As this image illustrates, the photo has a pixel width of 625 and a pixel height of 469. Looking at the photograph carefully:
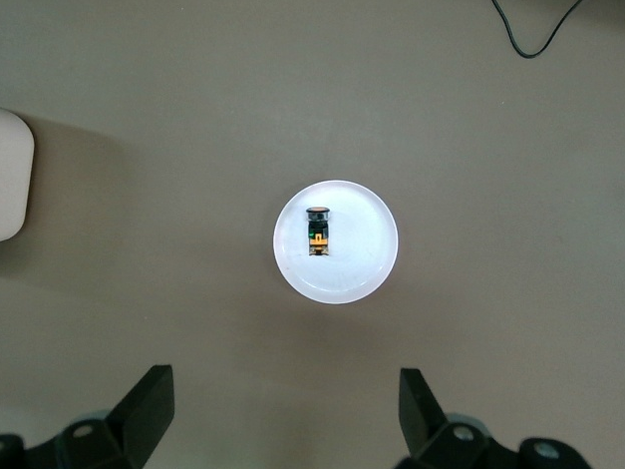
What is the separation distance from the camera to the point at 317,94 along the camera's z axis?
567 millimetres

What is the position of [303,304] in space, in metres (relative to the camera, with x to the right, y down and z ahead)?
(-0.014, 0.110, 0.606)

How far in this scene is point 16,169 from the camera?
1.804ft

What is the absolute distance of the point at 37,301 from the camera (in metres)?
0.621

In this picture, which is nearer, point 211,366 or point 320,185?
point 320,185

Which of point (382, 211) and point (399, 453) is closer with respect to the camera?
point (382, 211)

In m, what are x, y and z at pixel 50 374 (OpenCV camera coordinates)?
(-0.435, 0.232, 0.635)

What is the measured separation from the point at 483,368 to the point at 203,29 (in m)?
0.672

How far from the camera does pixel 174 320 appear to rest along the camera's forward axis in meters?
0.616

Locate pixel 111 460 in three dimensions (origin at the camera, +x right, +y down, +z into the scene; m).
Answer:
(-0.049, 0.055, 0.094)

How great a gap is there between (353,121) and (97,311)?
504 mm

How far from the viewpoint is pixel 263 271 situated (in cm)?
60.2

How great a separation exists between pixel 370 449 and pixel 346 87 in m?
0.576

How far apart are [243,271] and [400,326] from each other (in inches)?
10.23

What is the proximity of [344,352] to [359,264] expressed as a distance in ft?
0.475

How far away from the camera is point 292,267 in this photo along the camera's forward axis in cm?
59.2

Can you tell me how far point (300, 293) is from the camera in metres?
0.592

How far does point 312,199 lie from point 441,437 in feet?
1.585

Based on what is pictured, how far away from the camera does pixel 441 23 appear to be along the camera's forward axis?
1.804ft

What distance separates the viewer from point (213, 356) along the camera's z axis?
2.037ft
